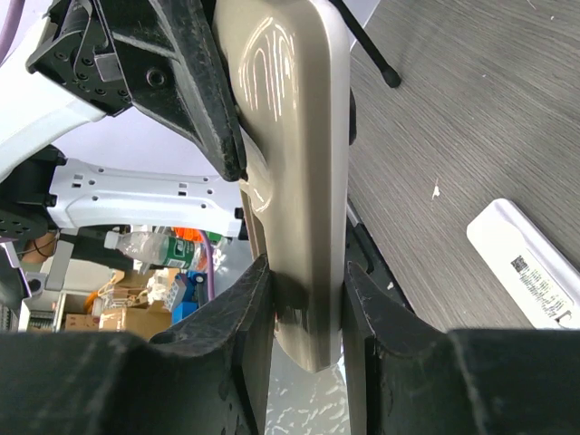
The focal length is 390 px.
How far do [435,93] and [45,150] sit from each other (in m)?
0.42

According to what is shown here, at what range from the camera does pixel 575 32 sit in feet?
1.04

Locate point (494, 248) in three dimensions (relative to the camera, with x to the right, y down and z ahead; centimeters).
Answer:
(17.4, 2.7, 32.0)

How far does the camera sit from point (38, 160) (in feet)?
1.35

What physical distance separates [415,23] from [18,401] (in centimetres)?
56.8

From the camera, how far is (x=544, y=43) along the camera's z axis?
338 mm

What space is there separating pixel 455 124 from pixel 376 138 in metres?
0.12

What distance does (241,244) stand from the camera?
0.80m

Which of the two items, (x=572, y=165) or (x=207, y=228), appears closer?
(x=572, y=165)

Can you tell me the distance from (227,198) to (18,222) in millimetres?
202

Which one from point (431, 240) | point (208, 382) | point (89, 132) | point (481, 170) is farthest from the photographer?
point (89, 132)

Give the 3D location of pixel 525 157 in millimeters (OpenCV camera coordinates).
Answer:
(208, -53, 331)

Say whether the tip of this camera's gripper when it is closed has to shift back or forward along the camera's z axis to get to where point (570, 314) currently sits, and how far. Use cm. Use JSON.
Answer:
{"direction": "forward", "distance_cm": 10.9}

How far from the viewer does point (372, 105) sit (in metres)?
0.54

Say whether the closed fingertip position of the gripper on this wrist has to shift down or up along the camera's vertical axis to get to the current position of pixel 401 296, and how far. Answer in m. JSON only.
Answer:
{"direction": "down", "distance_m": 0.069}

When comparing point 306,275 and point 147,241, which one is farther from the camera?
point 147,241

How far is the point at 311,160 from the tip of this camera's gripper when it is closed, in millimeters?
69

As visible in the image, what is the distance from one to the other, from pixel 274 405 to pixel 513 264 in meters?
0.41

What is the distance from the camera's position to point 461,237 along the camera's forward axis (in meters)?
0.37

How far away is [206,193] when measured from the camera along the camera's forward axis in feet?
1.46

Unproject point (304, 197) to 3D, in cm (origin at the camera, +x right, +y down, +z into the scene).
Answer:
(0.3, -0.5, 9.3)

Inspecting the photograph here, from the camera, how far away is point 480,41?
0.40 meters

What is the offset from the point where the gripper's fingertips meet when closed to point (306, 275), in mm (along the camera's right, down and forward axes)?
(-3, -1, -40)

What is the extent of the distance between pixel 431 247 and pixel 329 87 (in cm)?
35.3

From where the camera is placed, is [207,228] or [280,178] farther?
[207,228]

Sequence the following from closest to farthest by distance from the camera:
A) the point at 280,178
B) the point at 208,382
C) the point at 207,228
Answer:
the point at 208,382
the point at 280,178
the point at 207,228

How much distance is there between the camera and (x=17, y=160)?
1.108 feet
